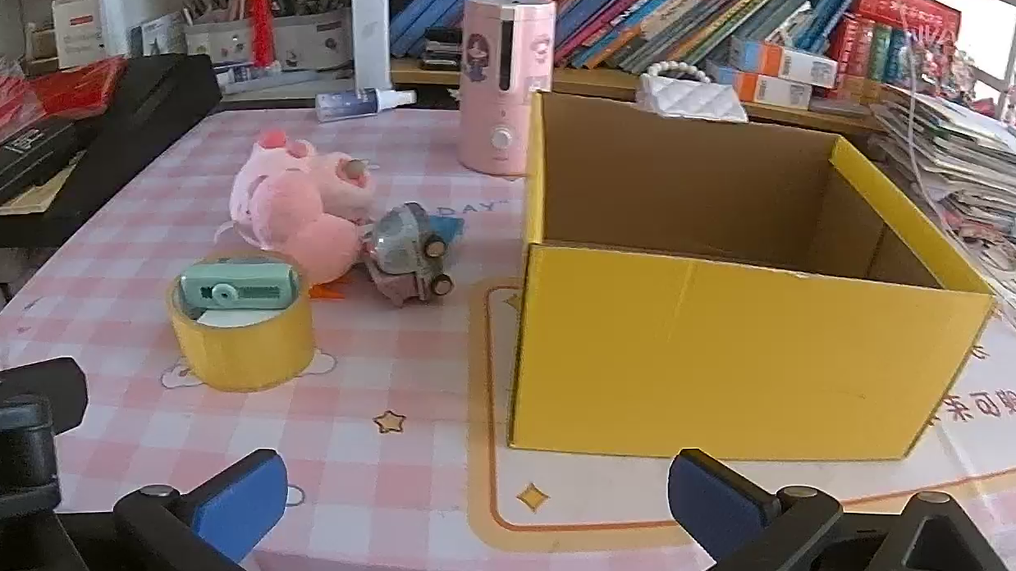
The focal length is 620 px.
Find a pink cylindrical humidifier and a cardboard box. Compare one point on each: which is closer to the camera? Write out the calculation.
Pink cylindrical humidifier: pixel (506, 58), depth ≈ 49.5 cm
Cardboard box: pixel (739, 295), depth ≈ 23.4 cm
Compare the depths: 23.4 < 49.5
Closer: cardboard box
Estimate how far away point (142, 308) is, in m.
0.384
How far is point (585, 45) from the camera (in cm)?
75.1
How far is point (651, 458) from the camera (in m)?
0.298
